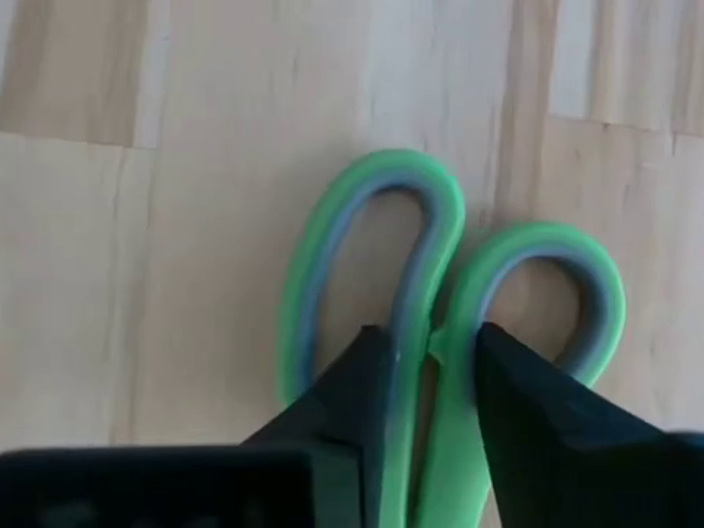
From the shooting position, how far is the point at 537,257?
0.09 metres

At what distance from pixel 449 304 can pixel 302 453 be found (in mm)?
63

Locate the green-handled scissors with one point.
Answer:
(458, 379)

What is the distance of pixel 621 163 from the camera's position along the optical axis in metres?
0.09

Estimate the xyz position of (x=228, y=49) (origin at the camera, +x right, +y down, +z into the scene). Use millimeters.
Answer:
(-24, -41, 93)

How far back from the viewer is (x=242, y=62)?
0.09m

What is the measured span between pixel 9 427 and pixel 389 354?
0.252 ft

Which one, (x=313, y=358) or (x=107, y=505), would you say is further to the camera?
(x=313, y=358)

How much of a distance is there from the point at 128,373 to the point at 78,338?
0.039 ft

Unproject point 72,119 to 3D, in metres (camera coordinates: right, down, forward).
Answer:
(-0.053, -0.028, 0.094)

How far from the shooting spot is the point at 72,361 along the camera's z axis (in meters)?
0.10

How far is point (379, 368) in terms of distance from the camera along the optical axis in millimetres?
82

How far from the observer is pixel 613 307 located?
93mm

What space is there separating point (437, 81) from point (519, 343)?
5.4 cm

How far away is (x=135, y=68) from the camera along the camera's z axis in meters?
0.09

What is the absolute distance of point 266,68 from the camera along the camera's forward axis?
93mm

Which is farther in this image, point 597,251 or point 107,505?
point 597,251
